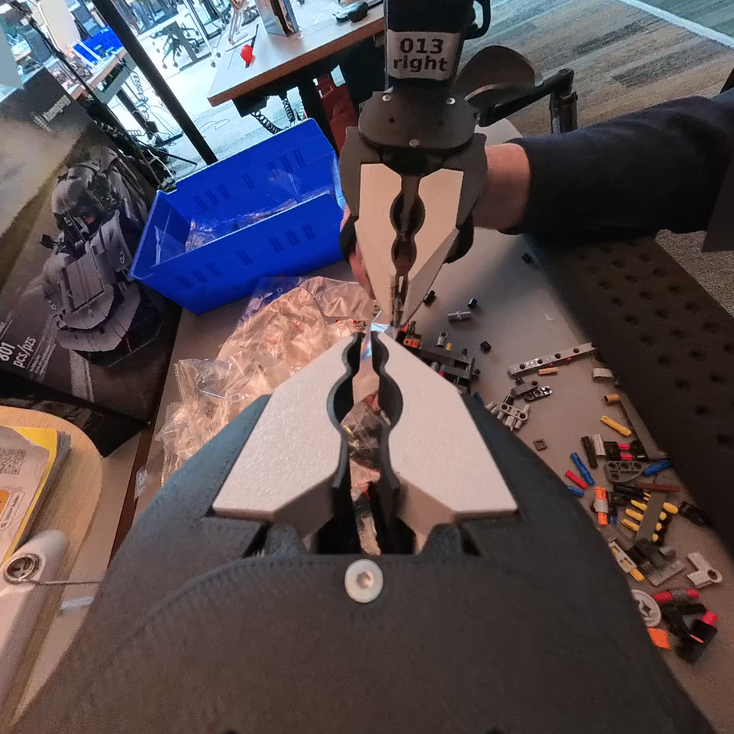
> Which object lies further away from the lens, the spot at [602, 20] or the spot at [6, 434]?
the spot at [602, 20]
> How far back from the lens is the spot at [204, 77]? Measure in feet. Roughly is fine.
about 13 feet
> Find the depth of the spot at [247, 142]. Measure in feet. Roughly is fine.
about 8 feet
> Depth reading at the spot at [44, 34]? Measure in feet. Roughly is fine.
about 6 feet
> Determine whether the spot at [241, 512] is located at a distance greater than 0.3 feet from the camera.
no
